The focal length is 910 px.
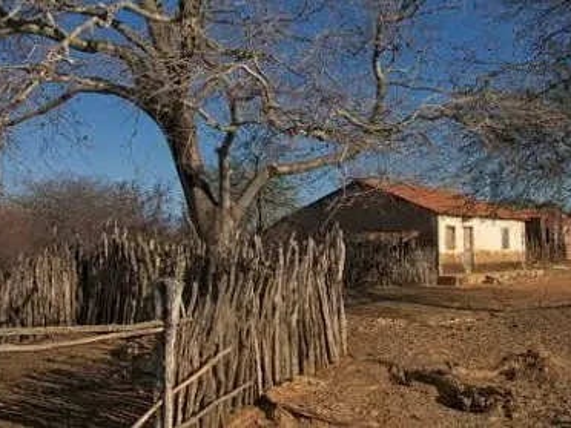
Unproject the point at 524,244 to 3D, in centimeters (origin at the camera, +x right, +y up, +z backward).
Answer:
(864, -111, -3226)

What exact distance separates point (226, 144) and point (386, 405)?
3562 millimetres

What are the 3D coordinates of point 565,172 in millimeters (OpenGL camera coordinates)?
(3818, 566, -12109)

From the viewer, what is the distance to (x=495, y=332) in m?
10.7

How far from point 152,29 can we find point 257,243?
2825 mm

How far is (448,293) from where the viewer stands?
1673cm

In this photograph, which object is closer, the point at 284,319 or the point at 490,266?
the point at 284,319

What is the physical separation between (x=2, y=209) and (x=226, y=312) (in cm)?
1309

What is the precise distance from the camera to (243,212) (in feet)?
36.0

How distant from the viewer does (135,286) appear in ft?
36.7

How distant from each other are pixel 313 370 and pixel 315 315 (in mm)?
500

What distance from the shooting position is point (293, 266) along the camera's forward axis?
797 cm

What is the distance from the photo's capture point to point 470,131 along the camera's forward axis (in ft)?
34.4

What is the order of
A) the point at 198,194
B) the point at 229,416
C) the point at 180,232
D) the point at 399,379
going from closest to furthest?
the point at 229,416 → the point at 399,379 → the point at 198,194 → the point at 180,232

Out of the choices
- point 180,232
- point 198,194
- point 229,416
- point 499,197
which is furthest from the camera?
point 180,232

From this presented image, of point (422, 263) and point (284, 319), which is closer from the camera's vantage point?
point (284, 319)

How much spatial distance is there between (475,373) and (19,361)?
181 inches

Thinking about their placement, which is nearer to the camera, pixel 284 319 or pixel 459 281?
pixel 284 319

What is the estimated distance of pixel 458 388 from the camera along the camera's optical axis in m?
7.96

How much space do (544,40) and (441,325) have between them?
12.9 feet

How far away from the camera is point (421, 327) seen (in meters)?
11.0

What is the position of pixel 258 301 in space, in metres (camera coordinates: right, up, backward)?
(-0.21, -0.70, -7.27)

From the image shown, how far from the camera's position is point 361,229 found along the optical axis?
2756cm
